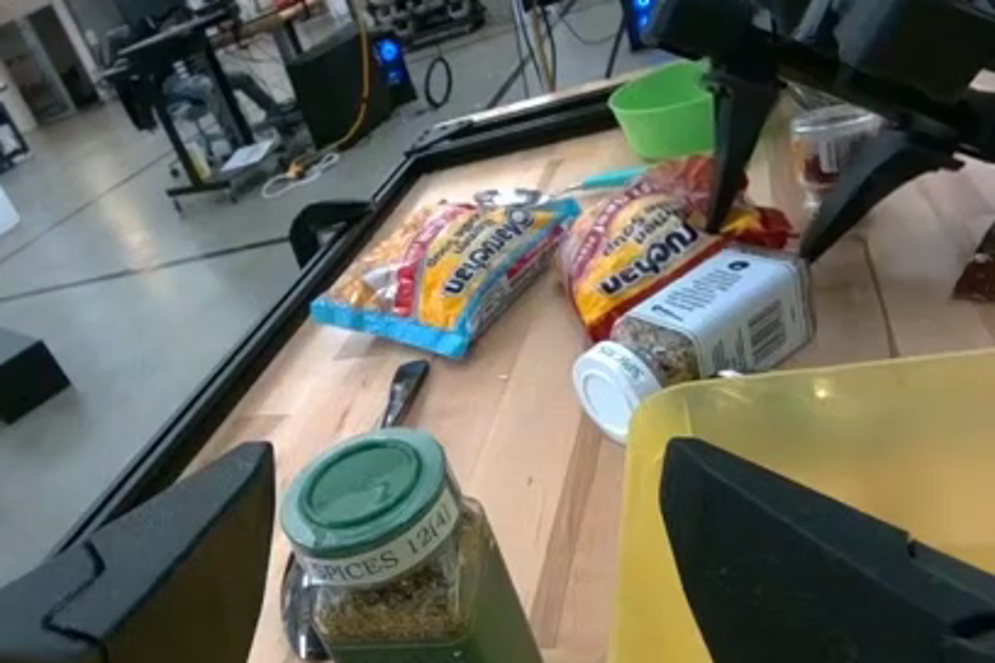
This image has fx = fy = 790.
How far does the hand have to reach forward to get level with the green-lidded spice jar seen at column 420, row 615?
Approx. 6.6 centimetres.

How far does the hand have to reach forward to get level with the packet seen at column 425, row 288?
Approx. 34.9 centimetres.

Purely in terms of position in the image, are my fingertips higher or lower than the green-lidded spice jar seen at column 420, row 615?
Higher.

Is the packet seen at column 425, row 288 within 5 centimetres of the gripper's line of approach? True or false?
False.

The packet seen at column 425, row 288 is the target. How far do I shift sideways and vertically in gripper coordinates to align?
0.5 centimetres right, then 7.8 centimetres down.

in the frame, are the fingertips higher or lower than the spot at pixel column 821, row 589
Higher.

